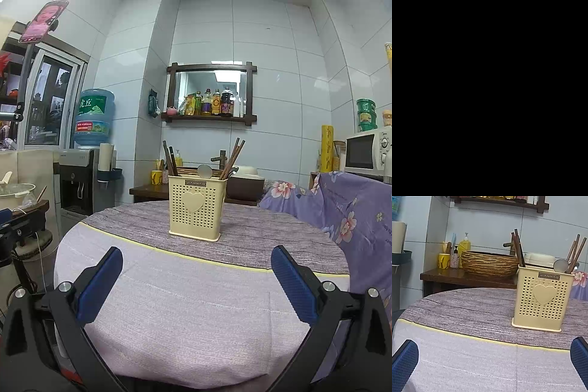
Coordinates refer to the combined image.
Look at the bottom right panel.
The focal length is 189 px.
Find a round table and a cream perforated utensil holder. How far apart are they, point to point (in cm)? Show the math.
Round table: at (494, 381), depth ≈ 25.9 cm
Cream perforated utensil holder: at (540, 299), depth ≈ 44.9 cm
Offset across the image ≈ 15.7 cm
Depth offset = 44.9 - 25.9 = 19.0 cm
Total distance = √(offset across the image² + depth offset²) = √(15.7² + 19.0²) = 24.6 cm
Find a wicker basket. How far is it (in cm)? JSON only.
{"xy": [490, 264], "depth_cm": 105.3}
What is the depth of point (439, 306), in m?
0.55
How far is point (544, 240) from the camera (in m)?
1.44
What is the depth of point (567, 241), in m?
1.43
